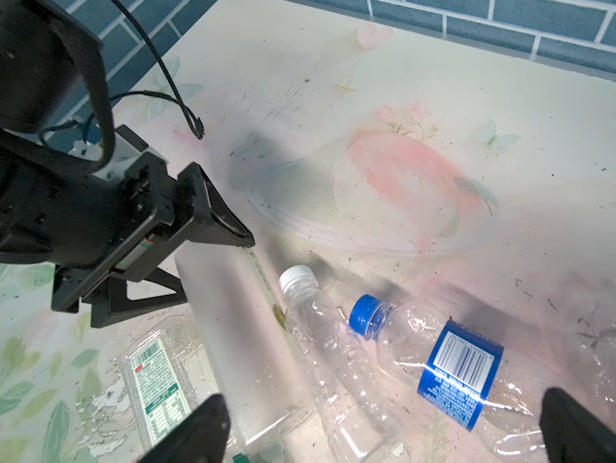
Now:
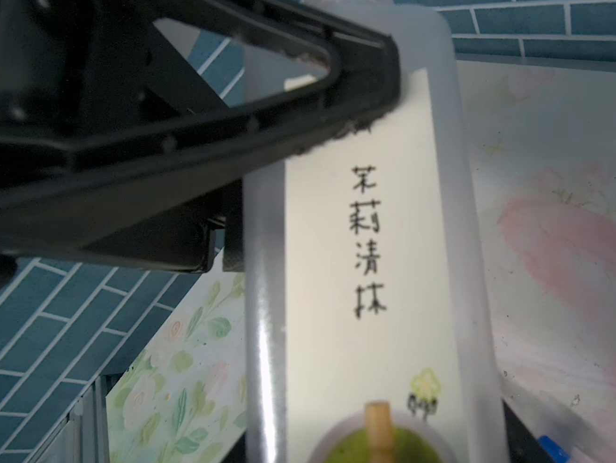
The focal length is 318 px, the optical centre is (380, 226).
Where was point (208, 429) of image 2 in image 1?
[33, 381]
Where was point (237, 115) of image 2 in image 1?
moved
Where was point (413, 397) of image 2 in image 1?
moved
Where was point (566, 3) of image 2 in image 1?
out of view
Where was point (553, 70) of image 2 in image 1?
[392, 29]
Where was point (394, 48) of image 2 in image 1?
moved
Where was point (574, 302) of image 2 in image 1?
[398, 202]
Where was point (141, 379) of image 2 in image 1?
out of view
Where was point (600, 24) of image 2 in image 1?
out of view
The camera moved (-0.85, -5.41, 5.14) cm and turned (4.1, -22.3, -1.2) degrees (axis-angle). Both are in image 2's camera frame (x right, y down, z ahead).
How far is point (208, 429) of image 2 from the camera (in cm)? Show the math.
Match in image 1: (33, 381)
Lens distortion: small, but non-square pixels can throw off triangulation
Depth by eye ≈ 37.0 cm
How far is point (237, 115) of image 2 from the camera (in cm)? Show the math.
Match in image 1: it moved, so can't triangulate
Depth by eye ≈ 6.3 cm
